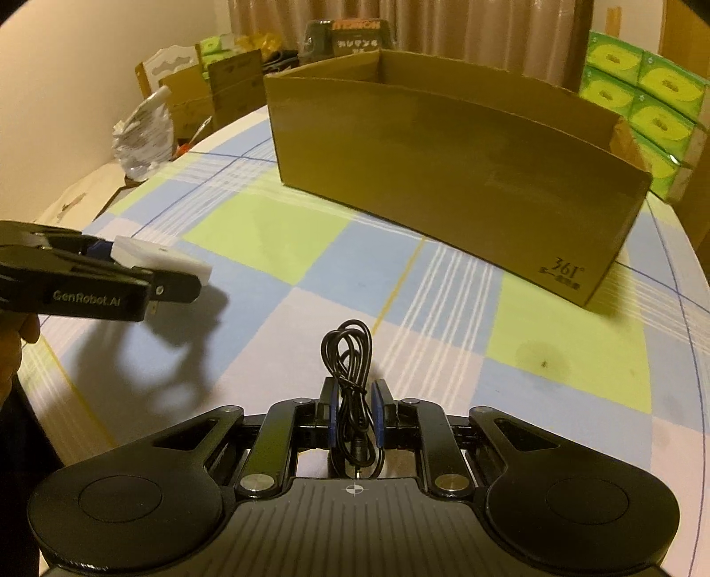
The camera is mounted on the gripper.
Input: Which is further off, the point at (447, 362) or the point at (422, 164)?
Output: point at (422, 164)
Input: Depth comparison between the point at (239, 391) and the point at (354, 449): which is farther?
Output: point at (239, 391)
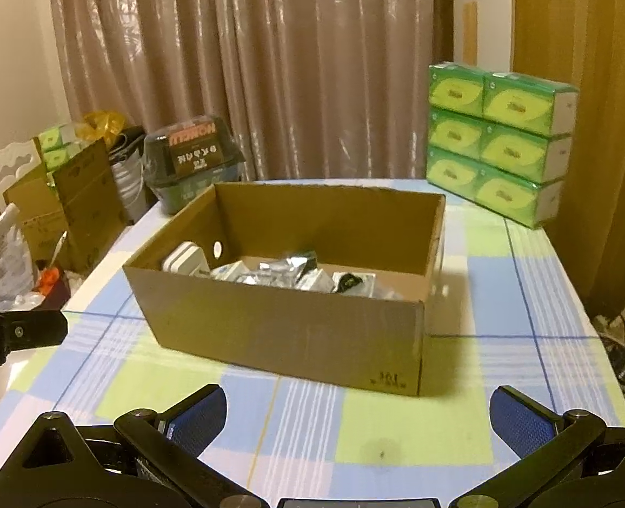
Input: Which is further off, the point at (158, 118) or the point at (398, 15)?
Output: point at (158, 118)
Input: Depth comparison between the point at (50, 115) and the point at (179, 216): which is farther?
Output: point at (50, 115)
